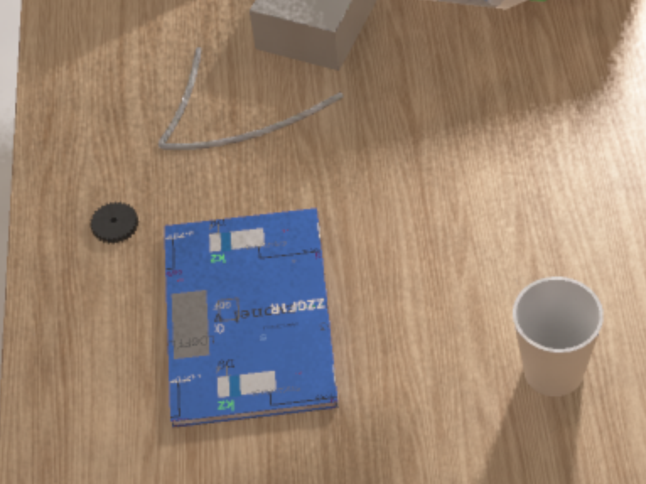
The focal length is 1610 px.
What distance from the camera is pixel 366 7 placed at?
1668 millimetres

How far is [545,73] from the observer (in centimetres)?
161.7

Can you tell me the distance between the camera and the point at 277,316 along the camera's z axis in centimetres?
145.6

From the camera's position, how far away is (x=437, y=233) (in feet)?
4.953

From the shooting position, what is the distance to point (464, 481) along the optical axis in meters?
1.356

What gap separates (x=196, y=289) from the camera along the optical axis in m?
1.480

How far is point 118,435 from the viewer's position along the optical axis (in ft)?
4.622

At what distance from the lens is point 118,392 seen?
143.5 cm

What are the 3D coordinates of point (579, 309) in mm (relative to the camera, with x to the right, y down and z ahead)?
(220, 58, 1374)

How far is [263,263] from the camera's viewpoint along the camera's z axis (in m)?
1.491
